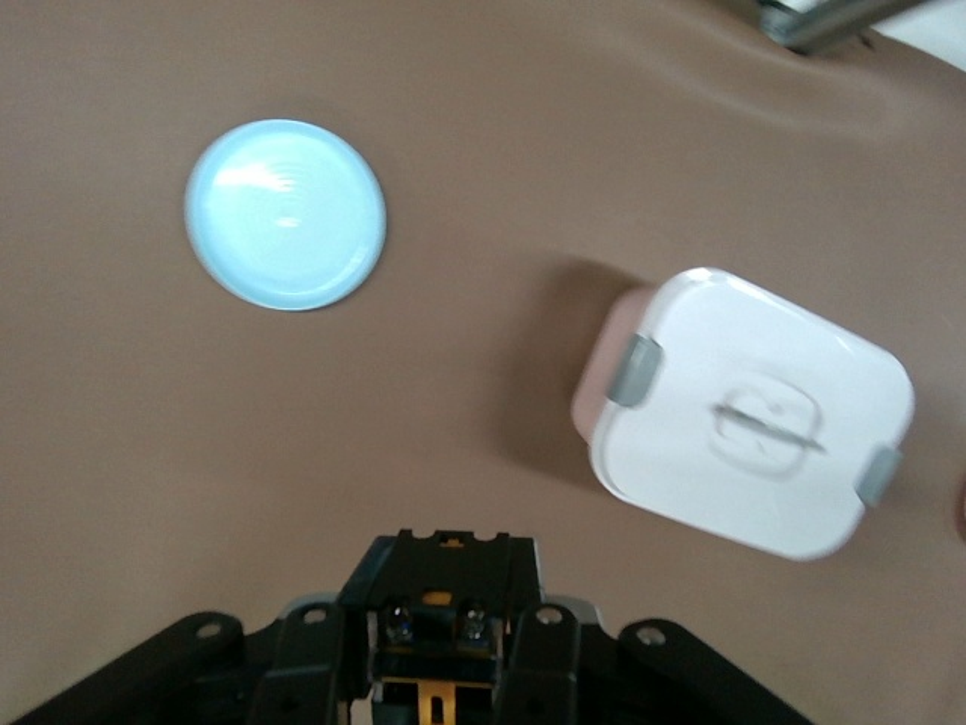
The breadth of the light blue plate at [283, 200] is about 7.6 inches.
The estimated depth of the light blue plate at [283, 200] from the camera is 23.3 inches.
